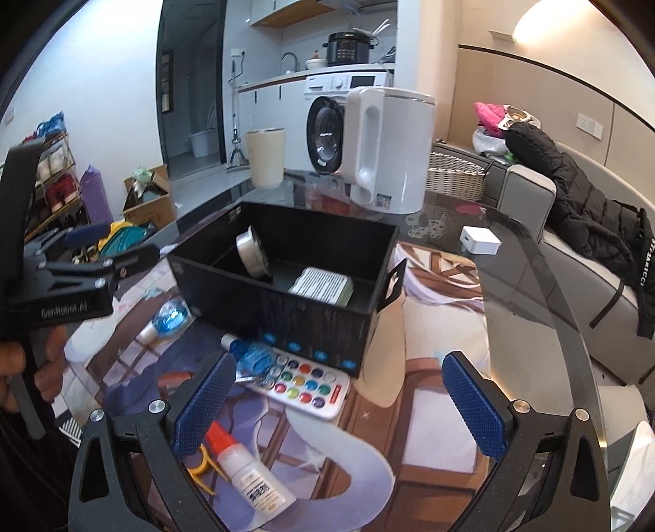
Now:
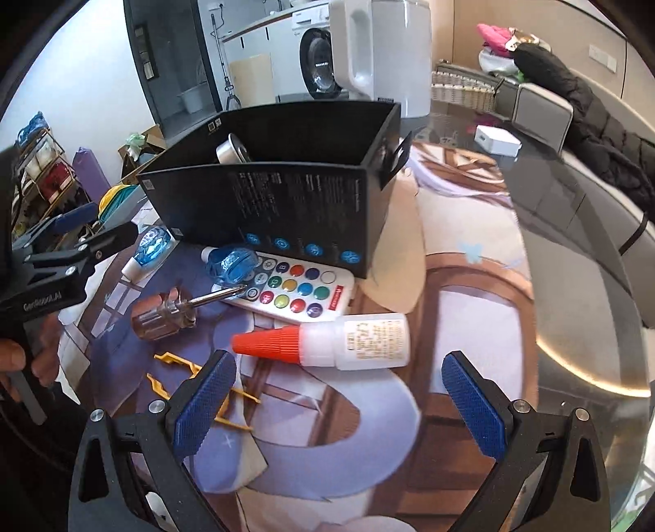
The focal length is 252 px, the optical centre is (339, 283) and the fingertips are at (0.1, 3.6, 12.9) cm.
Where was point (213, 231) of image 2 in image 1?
[232, 320]
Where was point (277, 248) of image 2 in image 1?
[290, 348]
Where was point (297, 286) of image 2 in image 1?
[305, 382]
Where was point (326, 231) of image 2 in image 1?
[334, 346]
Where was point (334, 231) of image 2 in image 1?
[340, 348]
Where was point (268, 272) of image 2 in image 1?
[281, 367]
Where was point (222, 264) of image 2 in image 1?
[246, 359]
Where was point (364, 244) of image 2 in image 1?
[361, 357]
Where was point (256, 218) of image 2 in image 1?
[277, 325]
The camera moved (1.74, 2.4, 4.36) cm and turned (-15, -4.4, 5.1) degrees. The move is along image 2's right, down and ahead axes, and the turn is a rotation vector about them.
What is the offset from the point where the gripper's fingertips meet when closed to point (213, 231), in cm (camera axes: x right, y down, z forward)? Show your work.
Same point in image 1: (232, 320)
Lens distortion: too large to triangulate
Depth ≈ 15.7 cm
Right of the camera ≈ -8.8 cm
Down from the camera ≈ -3.6 cm
Offset = (right, down, depth) - fingertips = (-8.8, -3.6, 15.7) - (0.1, 3.6, 12.9) = (-8.9, -7.2, 2.8) cm
If I closed now, would that point be between the fingertips? no
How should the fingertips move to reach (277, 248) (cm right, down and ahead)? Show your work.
Same point in image 1: (290, 348)
Lens distortion: small
With the camera's turn undone = (290, 348) rotated by (15, 4.4, -5.1) degrees = (314, 283)
Shift in x = 314 - 277 = 37 px
Pixels from centre = 314 - 339 = -25 px
Depth = (focal length · move right - pixels from centre · move ahead) / shift = (252 · 1.74 - (-25) · 4.36) / 37 = (438.48 - (-109)) / 37 = 547.48 / 37 = 14.8 cm
Right of the camera = (x - centre x) · depth / focal length = (277 - 339) · 14.8 / 252 = -3.6 cm
Down from the camera = (y - centre y) · depth / focal length = (248 - 283) · 14.8 / 252 = -2.1 cm
Offset = (right, down, depth) - fingertips = (-3.6, -2.1, 14.8) - (0.1, 3.6, 12.9) = (-3.7, -5.7, 1.9) cm
If I closed now, would that point be between the fingertips? no
